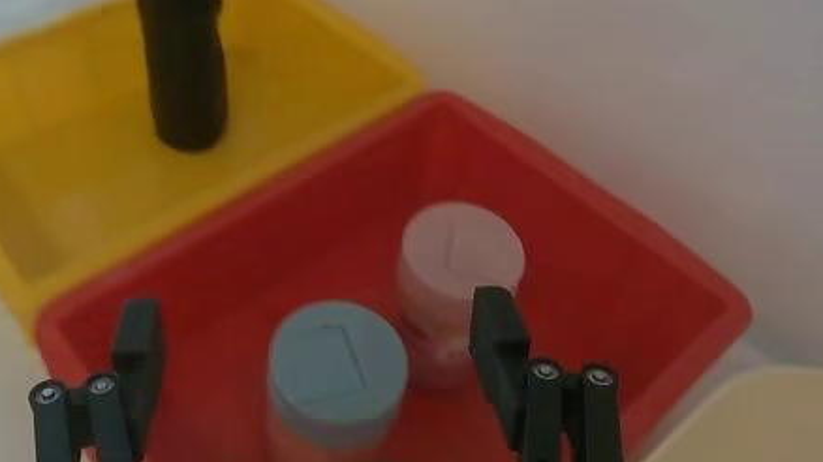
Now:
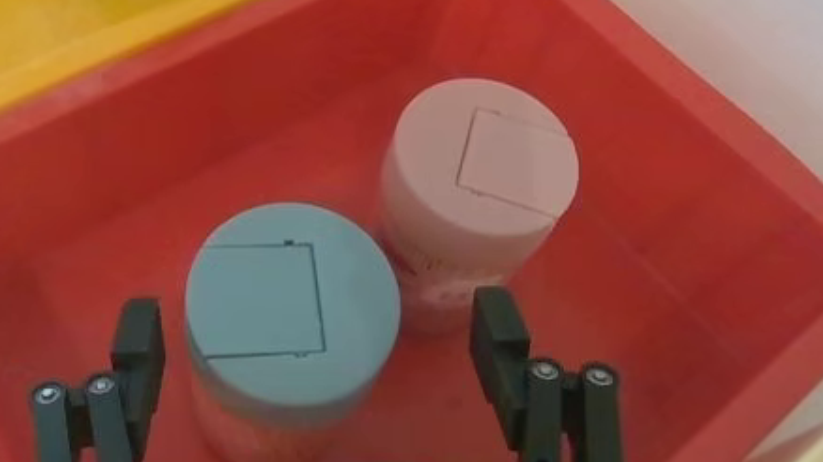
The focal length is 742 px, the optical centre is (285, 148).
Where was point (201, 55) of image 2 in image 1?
[267, 203]
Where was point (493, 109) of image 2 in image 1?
[465, 218]
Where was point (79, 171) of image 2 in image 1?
[188, 290]
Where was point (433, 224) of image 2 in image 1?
[436, 295]
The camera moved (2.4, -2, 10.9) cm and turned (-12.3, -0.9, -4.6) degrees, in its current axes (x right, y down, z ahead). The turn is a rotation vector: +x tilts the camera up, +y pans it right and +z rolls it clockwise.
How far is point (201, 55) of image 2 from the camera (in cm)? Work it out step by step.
In image 1: (267, 203)
Lens distortion: small
Without the rotation = (267, 203) rotated by (12.3, 0.9, 4.6) degrees = (281, 42)
Shift in x = 281 − 201 = 80 px
Pixels from centre = 281 − 285 = -4 px
Depth = (focal length × move right − pixels from centre × move ahead) ÷ shift = (742 × 2.4 − (-4) × 10.9) ÷ 80 = (1780.8 − (-43.6)) ÷ 80 = 1824.4 ÷ 80 = 22.8 cm
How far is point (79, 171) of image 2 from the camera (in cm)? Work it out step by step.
In image 1: (188, 290)
Lens distortion: small
Without the rotation = (188, 290) rotated by (12.3, 0.9, 4.6) degrees = (197, 121)
Shift in x = 197 − 79 = 118 px
Pixels from centre = 197 − 285 = -88 px
Depth = (focal length × move right − pixels from centre × move ahead) ÷ shift = (742 × 2.4 − (-88) × 10.9) ÷ 118 = (1780.8 − (-959.2)) ÷ 118 = 2740 ÷ 118 = 23.2 cm
